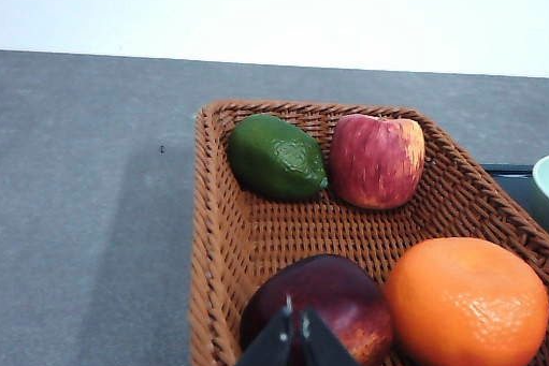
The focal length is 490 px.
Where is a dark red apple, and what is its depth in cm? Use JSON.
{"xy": [326, 282], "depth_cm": 21.2}
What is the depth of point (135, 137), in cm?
46.9
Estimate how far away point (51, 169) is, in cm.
40.6
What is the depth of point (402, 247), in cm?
34.3
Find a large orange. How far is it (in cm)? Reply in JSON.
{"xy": [470, 304], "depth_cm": 21.6}
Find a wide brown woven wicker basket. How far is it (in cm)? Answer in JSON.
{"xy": [247, 236], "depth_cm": 33.0}
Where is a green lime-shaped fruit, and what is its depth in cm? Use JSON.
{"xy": [276, 159], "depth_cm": 34.8}
